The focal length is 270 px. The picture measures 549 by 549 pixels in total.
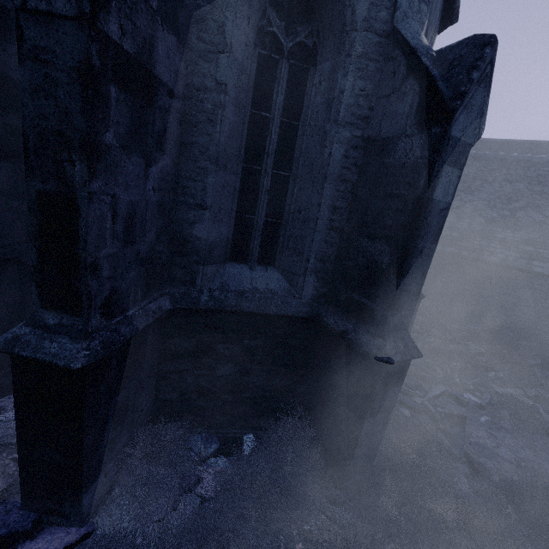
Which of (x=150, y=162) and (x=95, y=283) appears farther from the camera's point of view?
(x=150, y=162)

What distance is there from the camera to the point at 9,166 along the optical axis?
3826 mm

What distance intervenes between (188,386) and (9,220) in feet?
11.6

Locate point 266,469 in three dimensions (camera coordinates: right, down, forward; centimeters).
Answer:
(-11, 259, 365)

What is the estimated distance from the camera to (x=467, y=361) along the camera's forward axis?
7.91 m

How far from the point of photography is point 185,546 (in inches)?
110

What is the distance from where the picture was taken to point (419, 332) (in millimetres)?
8930

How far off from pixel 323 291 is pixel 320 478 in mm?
2523

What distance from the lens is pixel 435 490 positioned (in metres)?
3.84

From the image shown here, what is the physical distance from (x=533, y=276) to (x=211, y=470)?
607 inches

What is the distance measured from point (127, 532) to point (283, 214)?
4013 millimetres

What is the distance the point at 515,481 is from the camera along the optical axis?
14.7ft

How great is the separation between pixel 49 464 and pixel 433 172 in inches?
180

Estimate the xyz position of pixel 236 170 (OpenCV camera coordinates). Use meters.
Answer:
(-0.49, -1.35, 3.56)

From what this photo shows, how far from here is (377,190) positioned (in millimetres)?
3230

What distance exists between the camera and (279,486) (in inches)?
136

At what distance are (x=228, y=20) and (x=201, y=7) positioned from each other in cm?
28

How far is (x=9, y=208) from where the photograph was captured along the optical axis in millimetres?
3941

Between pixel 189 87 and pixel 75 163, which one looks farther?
pixel 189 87

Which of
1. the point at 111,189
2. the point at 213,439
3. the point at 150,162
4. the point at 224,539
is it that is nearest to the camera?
the point at 111,189

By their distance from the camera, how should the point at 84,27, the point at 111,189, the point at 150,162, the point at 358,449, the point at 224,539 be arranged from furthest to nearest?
the point at 358,449, the point at 224,539, the point at 150,162, the point at 111,189, the point at 84,27

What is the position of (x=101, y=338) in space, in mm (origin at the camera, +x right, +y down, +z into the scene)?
(-1476, 546, 2344)

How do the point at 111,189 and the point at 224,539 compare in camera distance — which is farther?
the point at 224,539
